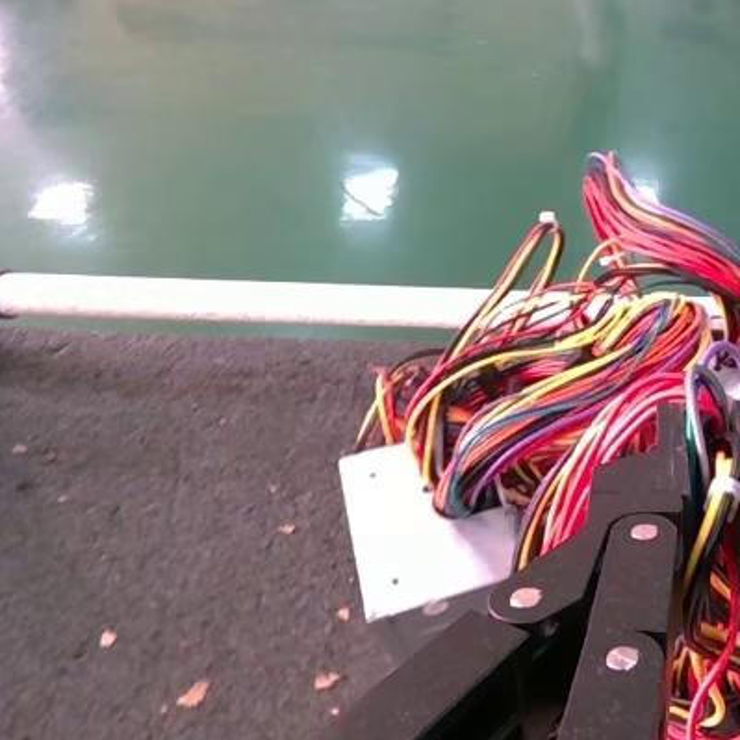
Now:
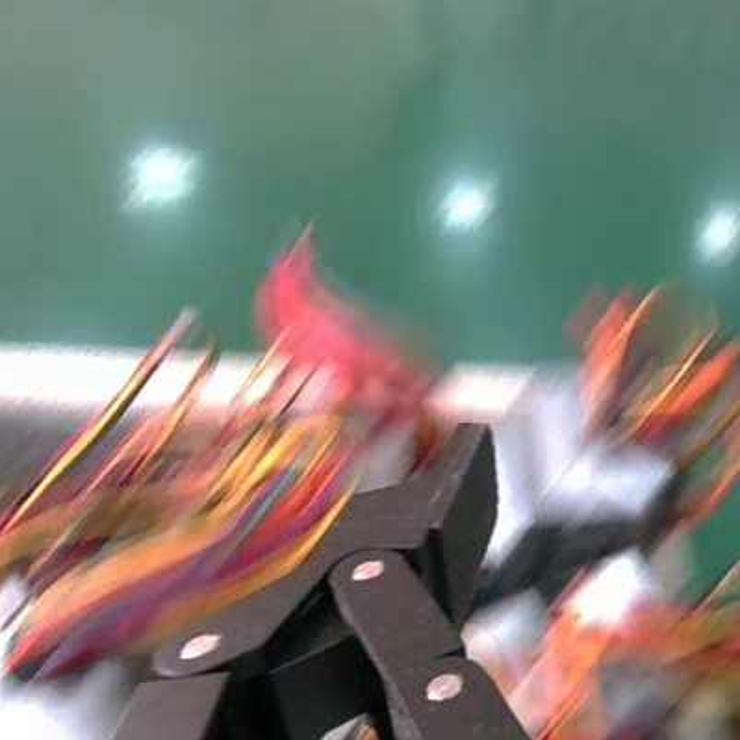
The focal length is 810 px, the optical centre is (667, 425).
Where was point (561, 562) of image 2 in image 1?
out of view
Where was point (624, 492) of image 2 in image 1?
out of view
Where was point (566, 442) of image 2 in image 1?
out of view
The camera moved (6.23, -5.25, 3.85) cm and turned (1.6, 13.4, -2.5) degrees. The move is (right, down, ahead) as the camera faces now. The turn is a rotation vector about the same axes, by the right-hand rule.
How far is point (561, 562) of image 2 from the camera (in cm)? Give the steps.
Same point in image 1: out of view, so can't triangulate
Depth ≈ 44.0 cm
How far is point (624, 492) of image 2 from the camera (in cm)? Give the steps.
Same point in image 1: out of view, so can't triangulate
Depth ≈ 44.8 cm
